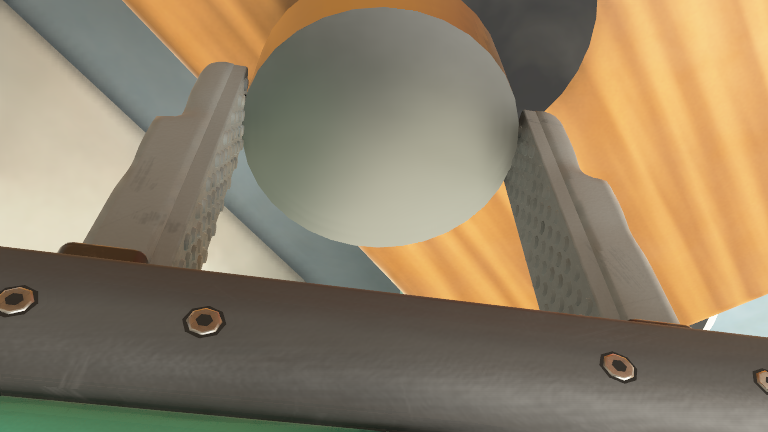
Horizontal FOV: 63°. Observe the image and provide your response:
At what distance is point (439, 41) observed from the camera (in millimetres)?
142

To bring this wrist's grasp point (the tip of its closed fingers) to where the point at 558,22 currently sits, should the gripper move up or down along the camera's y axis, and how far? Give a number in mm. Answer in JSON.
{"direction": "up", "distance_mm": 66}

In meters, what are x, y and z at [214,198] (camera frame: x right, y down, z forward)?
(-0.034, -0.003, 0.124)

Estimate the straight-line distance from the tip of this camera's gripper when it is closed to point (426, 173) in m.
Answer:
0.018

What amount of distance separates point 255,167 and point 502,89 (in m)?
0.066

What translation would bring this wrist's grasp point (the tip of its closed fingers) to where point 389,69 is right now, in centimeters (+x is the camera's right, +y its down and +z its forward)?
(0.2, -1.0, -1.7)

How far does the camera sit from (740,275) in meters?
0.423

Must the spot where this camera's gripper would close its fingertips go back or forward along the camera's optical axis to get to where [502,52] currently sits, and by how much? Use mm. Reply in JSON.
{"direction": "forward", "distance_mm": 137}

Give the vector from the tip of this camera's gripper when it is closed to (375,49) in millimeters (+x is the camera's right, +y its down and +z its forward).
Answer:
(-1, -14, -20)

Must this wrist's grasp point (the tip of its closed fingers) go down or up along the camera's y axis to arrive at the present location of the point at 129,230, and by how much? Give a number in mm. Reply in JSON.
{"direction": "down", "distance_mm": 27}

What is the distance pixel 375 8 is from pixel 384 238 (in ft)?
0.218

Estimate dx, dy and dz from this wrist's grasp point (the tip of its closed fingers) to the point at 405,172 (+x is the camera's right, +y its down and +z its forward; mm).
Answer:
(6, 13, 1)

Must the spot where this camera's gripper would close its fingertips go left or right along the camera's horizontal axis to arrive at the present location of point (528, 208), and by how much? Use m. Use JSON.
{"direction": "right", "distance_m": 0.034}

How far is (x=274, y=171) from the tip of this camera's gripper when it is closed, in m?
0.031

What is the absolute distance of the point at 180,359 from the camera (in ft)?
0.220

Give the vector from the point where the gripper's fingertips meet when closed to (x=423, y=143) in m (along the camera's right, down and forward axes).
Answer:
(0.011, 0.006, -0.004)

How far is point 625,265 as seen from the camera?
0.114 metres

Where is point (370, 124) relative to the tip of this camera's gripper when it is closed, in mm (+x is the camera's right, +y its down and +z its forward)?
(-3, 2, -8)

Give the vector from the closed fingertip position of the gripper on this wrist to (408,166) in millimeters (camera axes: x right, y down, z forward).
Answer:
(7, 12, 0)

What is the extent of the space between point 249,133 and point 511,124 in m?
0.066
